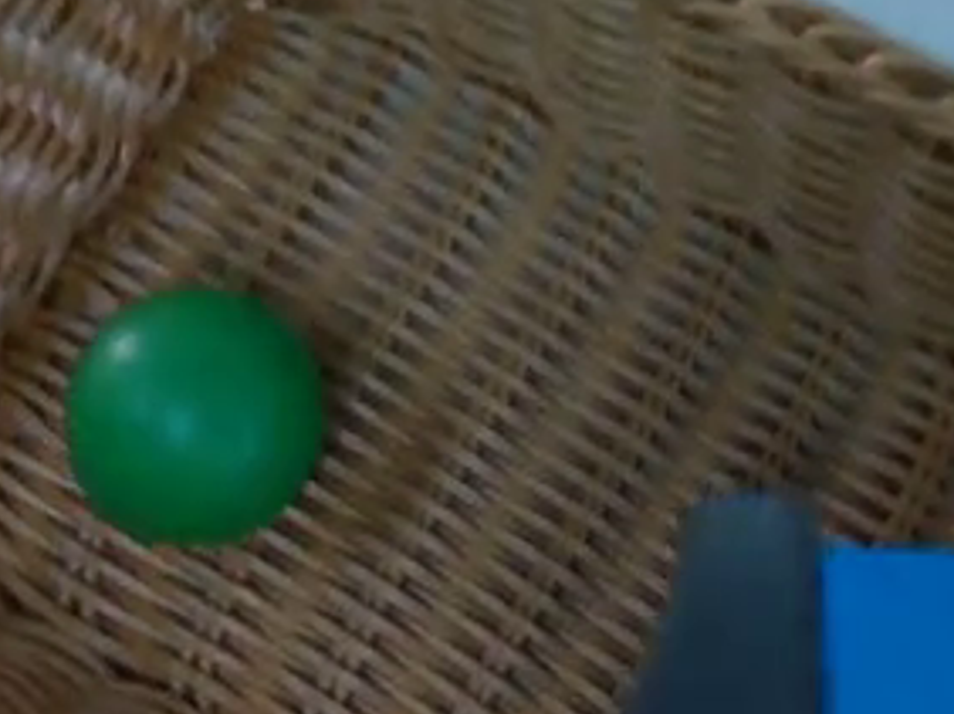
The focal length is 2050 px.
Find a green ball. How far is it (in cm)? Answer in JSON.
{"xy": [191, 390], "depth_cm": 36.2}
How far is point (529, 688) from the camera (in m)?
0.373
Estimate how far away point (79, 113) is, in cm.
39.6
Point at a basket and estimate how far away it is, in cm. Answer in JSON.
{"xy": [627, 238], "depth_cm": 40.4}
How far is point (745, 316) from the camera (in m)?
0.398
